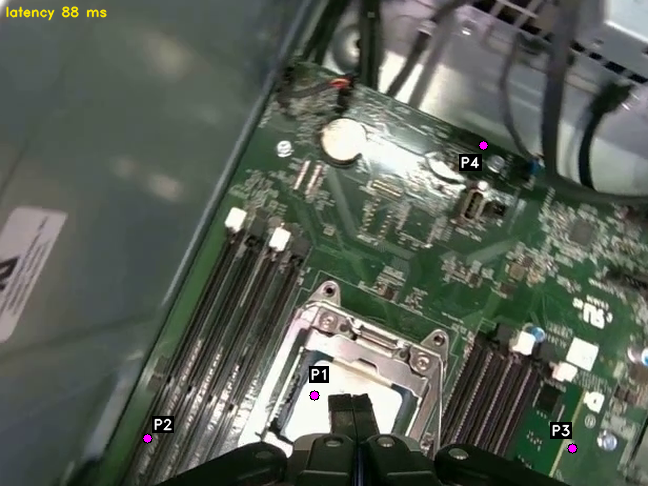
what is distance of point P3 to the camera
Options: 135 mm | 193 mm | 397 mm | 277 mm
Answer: 193 mm
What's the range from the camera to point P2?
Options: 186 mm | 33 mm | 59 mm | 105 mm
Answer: 186 mm
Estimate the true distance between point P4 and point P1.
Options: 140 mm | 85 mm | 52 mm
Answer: 140 mm
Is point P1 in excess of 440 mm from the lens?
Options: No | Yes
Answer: No
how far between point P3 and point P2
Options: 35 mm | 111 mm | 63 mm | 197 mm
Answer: 197 mm
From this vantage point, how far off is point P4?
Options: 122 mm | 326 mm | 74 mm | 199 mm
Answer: 199 mm
